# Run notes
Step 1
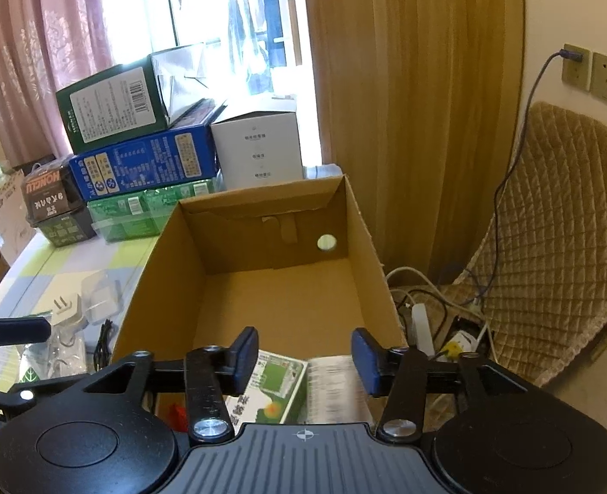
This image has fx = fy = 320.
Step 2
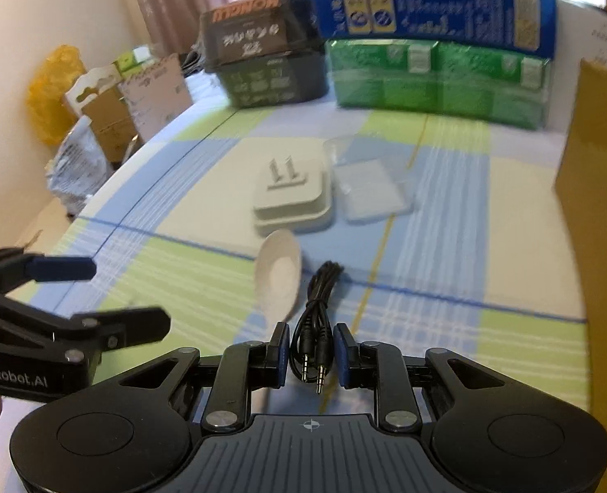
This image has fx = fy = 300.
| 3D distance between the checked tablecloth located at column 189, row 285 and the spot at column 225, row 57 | 12.3 inches |
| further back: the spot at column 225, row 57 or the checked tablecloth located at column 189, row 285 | The spot at column 225, row 57 |
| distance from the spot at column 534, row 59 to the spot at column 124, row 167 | 21.9 inches |
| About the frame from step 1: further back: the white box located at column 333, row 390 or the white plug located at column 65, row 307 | The white plug |
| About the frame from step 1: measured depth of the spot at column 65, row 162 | 18.9 inches |
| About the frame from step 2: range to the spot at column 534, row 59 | 8.0 inches |
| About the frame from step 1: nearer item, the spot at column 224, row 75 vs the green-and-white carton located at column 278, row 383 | The green-and-white carton located at column 278, row 383 |
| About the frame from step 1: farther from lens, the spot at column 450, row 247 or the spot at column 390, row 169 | The spot at column 450, row 247 |
